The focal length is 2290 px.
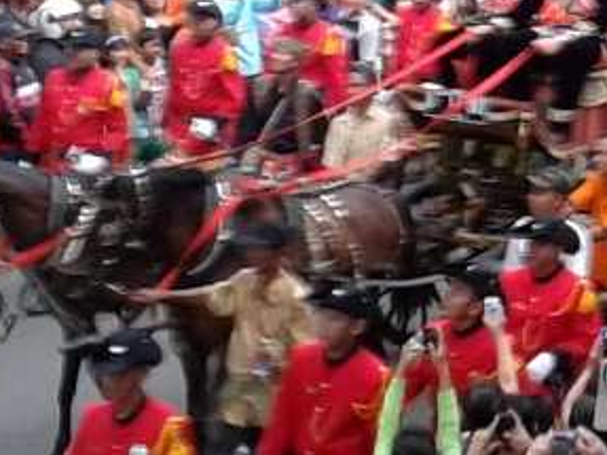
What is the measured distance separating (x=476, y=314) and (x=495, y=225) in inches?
100

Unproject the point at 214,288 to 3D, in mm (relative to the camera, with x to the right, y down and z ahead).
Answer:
(-329, 227, 8516)

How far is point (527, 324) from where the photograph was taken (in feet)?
27.7

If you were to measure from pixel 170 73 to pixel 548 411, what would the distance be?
5.90m

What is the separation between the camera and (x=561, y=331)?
8441 mm

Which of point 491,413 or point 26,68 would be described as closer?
point 491,413

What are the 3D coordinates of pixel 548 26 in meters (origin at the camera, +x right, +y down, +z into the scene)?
(1.13, -0.93, 10.56)

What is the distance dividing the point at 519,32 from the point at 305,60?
187cm

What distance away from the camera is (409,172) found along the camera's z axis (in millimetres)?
10684

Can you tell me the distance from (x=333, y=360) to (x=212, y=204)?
1.84m

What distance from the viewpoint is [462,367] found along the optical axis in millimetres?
7906

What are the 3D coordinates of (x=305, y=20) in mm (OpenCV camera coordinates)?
(12, -1140, 12595)

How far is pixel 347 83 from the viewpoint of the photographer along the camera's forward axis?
12.4 meters

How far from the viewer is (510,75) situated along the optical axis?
33.9ft

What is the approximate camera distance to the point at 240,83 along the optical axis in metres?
12.4

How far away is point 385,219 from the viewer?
9903mm

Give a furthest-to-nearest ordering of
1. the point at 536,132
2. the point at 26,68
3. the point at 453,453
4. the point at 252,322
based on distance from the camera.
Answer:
1. the point at 26,68
2. the point at 536,132
3. the point at 252,322
4. the point at 453,453

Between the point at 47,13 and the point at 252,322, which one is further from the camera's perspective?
the point at 47,13

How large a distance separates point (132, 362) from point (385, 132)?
3560mm

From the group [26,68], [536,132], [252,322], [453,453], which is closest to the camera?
[453,453]

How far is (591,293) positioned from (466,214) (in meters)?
1.98

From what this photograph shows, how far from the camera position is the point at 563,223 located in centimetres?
860

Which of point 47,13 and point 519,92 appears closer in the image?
point 519,92
